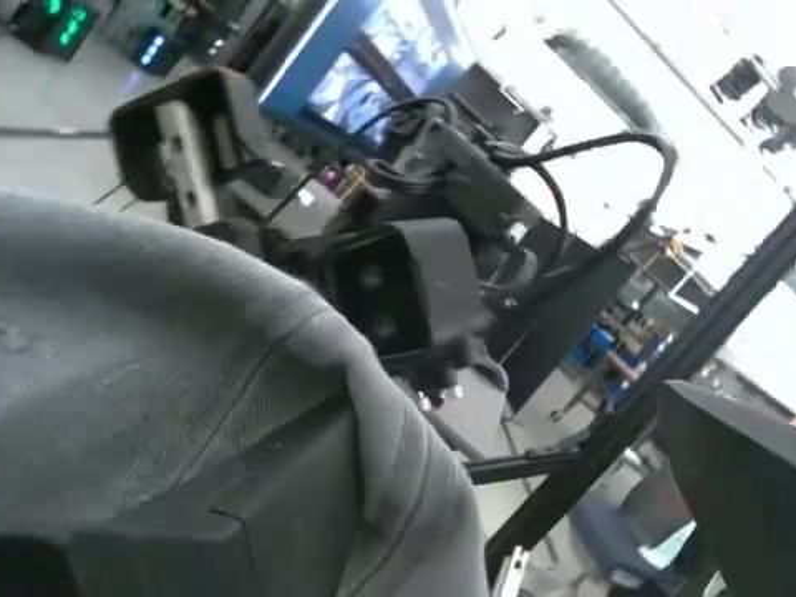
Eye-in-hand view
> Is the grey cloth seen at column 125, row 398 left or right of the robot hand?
left
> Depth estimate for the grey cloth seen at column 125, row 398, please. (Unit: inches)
3.8 in
